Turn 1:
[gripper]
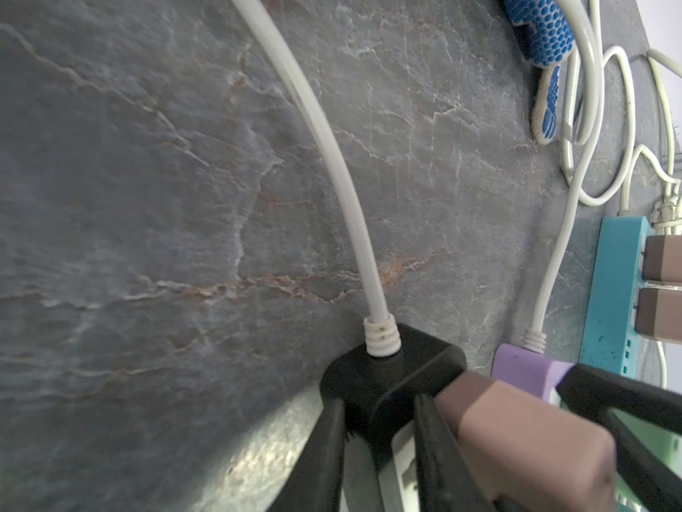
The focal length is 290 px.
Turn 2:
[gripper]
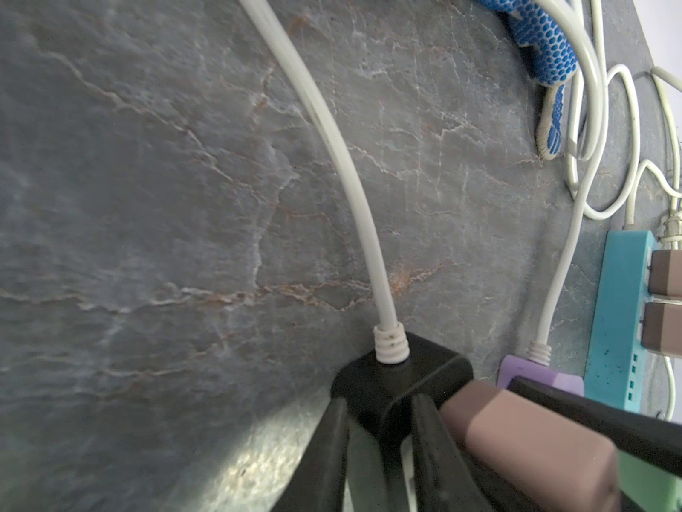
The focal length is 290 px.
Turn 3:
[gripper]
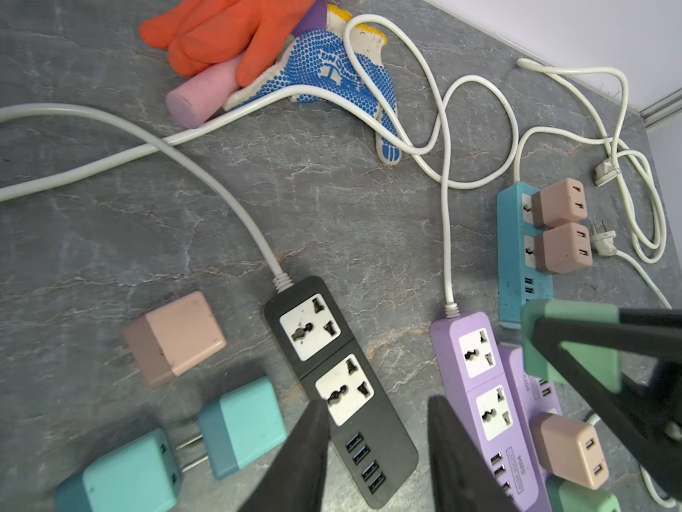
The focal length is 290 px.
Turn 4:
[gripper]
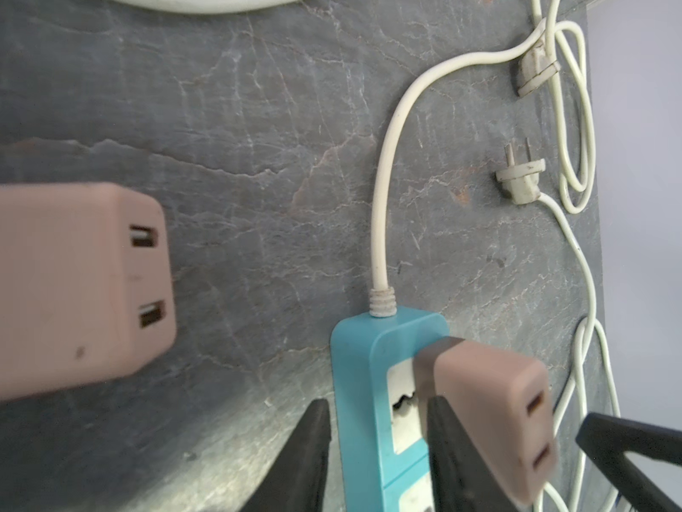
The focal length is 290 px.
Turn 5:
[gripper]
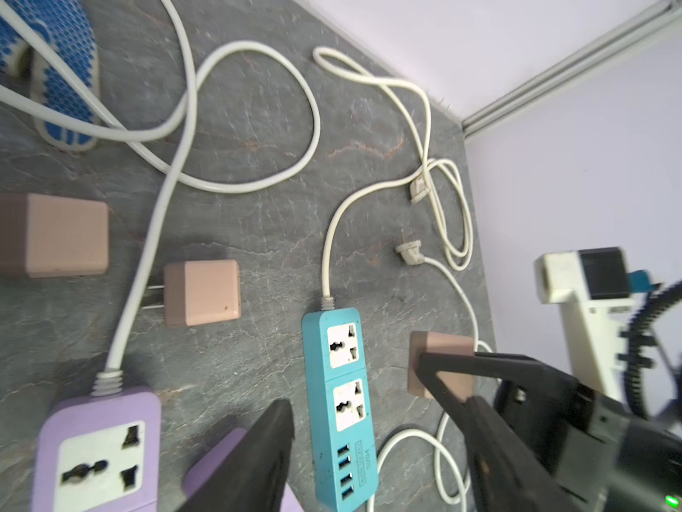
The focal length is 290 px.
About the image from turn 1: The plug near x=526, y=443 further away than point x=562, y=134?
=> nope
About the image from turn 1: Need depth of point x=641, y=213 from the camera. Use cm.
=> 34.2 cm
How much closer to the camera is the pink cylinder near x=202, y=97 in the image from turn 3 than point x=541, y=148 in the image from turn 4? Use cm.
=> 3.5 cm
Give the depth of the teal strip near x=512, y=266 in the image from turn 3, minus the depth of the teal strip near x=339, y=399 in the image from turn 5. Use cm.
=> 3.9 cm
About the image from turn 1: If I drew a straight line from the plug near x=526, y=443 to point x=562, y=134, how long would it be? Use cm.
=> 21.1 cm
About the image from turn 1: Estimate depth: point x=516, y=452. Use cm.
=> 7.1 cm
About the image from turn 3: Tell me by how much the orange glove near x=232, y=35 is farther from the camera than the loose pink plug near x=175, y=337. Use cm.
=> 4.4 cm
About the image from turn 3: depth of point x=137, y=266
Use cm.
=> 22.3 cm
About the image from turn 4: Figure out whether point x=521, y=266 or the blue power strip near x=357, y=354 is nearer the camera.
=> the blue power strip near x=357, y=354
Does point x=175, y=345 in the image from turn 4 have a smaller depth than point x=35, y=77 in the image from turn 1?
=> nope
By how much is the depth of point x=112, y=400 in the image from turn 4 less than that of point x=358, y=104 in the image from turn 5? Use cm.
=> 30.6 cm
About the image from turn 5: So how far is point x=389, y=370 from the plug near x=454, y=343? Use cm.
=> 16.7 cm
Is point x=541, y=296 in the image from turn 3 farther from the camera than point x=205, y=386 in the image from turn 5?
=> yep
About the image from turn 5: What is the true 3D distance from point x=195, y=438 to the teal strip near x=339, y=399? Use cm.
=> 11.0 cm
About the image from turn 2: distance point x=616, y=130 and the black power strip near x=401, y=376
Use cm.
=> 35.6 cm
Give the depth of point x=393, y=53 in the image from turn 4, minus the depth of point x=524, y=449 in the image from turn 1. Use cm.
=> 9.2 cm
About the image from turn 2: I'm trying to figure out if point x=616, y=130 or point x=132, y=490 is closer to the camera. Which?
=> point x=132, y=490
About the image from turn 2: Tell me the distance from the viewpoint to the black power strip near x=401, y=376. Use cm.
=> 10.2 cm
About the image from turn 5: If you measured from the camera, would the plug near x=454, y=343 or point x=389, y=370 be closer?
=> the plug near x=454, y=343
